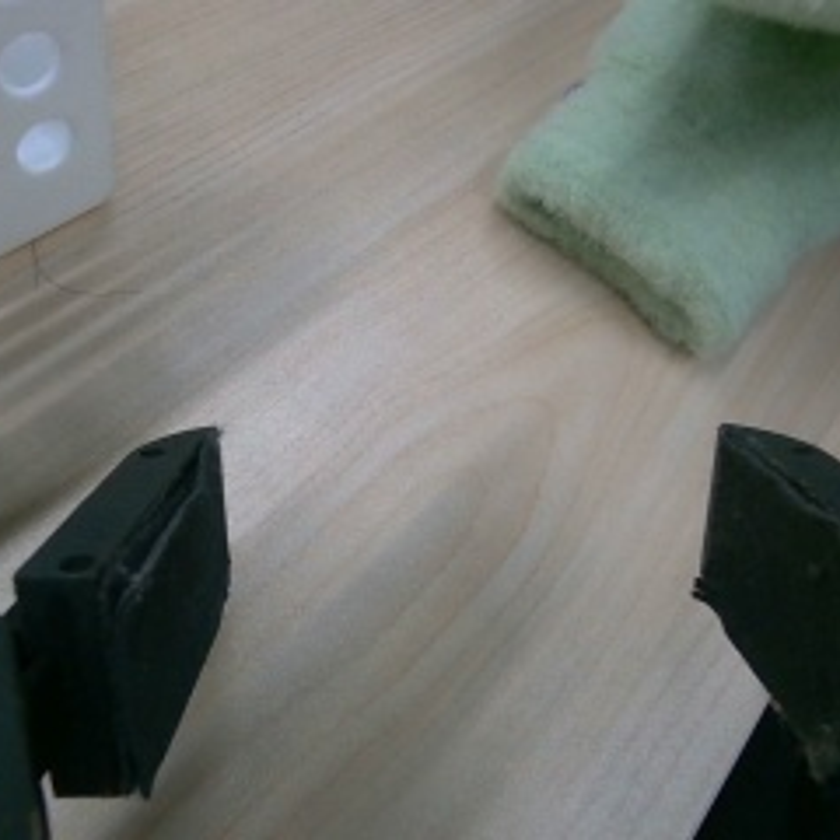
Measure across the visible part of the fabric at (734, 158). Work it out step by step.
True size ~ 6.8 cm
Edges: (596, 49), (833, 236)
Size in the image = sqrt((833 - 596)**2 + (236 - 49)**2) = 302 px
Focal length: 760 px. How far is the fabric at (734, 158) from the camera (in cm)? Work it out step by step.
Depth = focal length * true size / size in the image = 760 * 6.8 / 302 = 17.1 cm
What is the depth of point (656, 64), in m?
0.165
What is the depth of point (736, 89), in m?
0.167
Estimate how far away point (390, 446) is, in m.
0.133
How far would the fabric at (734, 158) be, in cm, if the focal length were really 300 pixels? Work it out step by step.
Depth = focal length * true size / size in the image = 300 * 6.8 / 302 = 6.8 cm
